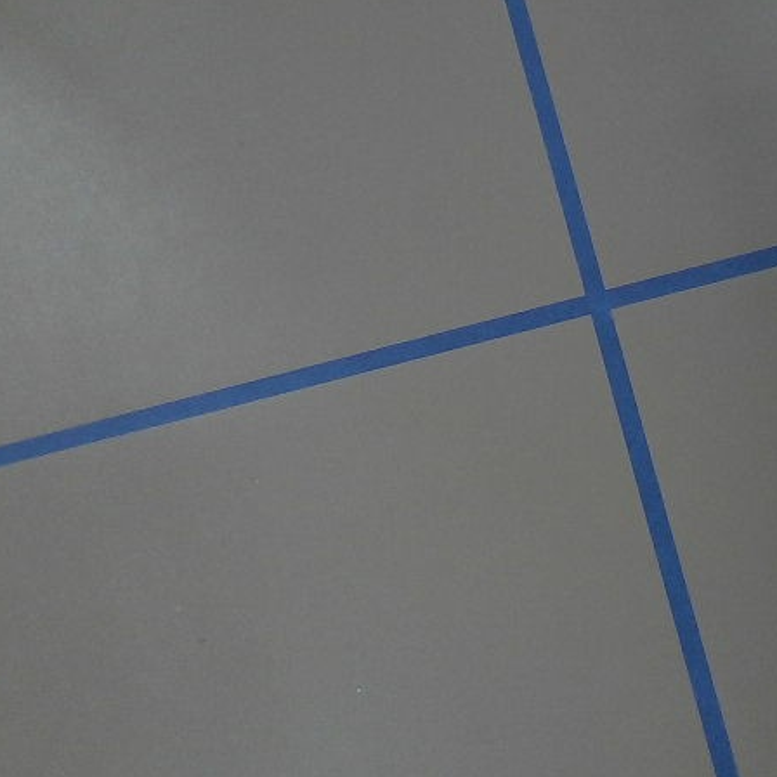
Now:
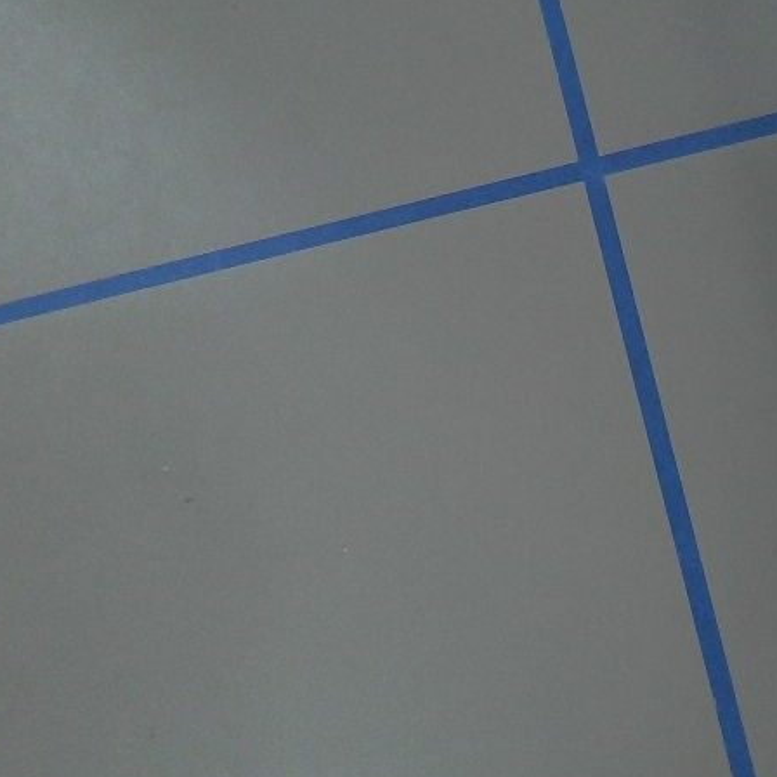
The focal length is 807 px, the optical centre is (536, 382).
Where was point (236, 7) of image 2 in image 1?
[244, 144]
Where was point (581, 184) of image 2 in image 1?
[588, 317]
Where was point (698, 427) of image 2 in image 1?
[711, 561]
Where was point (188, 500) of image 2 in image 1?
[200, 641]
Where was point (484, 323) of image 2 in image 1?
[495, 458]
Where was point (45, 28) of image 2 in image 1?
[53, 165]
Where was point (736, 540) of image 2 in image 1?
[752, 676]
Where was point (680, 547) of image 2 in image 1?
[696, 684]
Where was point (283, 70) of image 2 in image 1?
[291, 206]
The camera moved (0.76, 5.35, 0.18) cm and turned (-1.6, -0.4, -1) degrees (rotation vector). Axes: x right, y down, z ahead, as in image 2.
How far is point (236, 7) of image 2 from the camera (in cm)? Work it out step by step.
Match in image 1: (244, 144)
Lens distortion: small
Without the rotation = (244, 144) rotated by (1.6, 0.4, 1) degrees = (252, 115)
Disparity in y = 115 - 7 = 108 px
Pixels from centre = 115 - 382 = -267 px
Depth = (focal length × move down - pixels from centre × move ahead) / disparity = (807 × 5.35 - (-267) × 0.18) / 108 = (4317.45 - (-48.06)) / 108 = 4365.51 / 108 = 40.4 cm
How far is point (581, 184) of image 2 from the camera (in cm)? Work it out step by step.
Match in image 1: (588, 317)
Lens distortion: small
Without the rotation = (588, 317) rotated by (1.6, 0.4, 1) degrees = (595, 295)
Disparity in y = 295 - 184 = 111 px
Pixels from centre = 295 - 382 = -87 px
Depth = (focal length × move down - pixels from centre × move ahead) / disparity = (807 × 5.35 - (-87) × 0.18) / 111 = (4317.45 - (-15.66)) / 111 = 4333.11 / 111 = 39.0 cm
